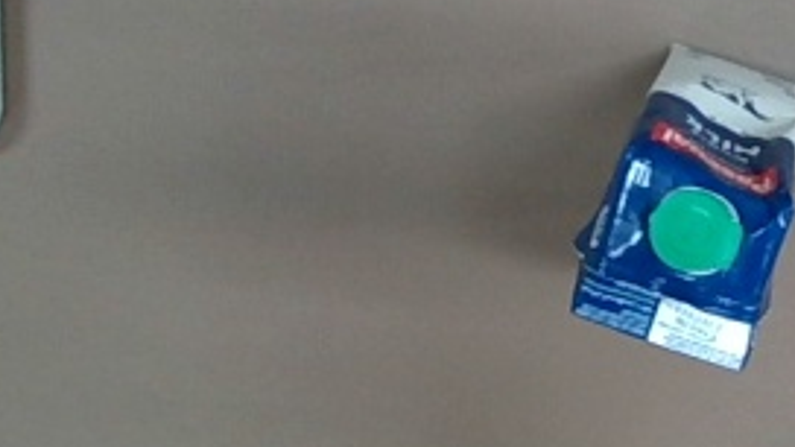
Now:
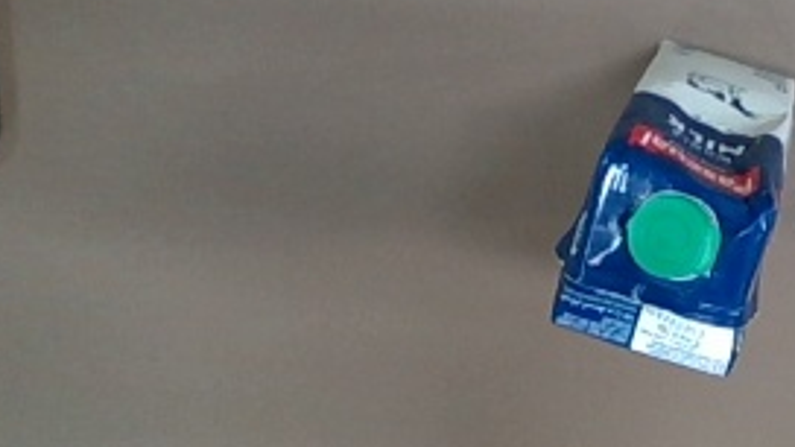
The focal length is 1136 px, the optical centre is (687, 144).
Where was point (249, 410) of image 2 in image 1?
[246, 400]
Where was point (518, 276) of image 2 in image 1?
[524, 272]
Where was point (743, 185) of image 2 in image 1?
[761, 184]
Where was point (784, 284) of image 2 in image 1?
[788, 286]
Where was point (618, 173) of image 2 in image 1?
[641, 168]
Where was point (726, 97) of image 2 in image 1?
[739, 100]
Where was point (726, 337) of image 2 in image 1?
[742, 331]
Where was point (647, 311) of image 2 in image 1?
[665, 303]
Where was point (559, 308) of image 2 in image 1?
[579, 299]
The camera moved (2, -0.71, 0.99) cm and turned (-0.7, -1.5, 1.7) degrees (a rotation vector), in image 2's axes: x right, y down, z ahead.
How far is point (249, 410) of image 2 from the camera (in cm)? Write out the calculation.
Same point in image 1: (246, 400)
Lens distortion: small
Corrected for the turn = (246, 400) rotated by (0.7, 1.5, -1.7) degrees = (288, 395)
Shift in x = 288 - 249 = 39 px
Pixels from centre = 288 - 687 = -399 px
Depth = (focal length · move right - pixels from centre · move ahead) / shift = (1136 · 2 - (-399) · 0.99) / 39 = (2272 - (-395.01)) / 39 = 2667.01 / 39 = 68.4 cm
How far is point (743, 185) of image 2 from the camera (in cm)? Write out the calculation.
Same point in image 1: (761, 184)
Lens distortion: small
Corrected for the turn = (761, 184) rotated by (0.7, 1.5, -1.7) degrees = (792, 168)
Shift in x = 792 - 743 = 49 px
Pixels from centre = 792 - 687 = 105 px
Depth = (focal length · move right - pixels from centre · move ahead) / shift = (1136 · 2 - 105 · 0.99) / 49 = (2272 - 103.95) / 49 = 2168.05 / 49 = 44.2 cm
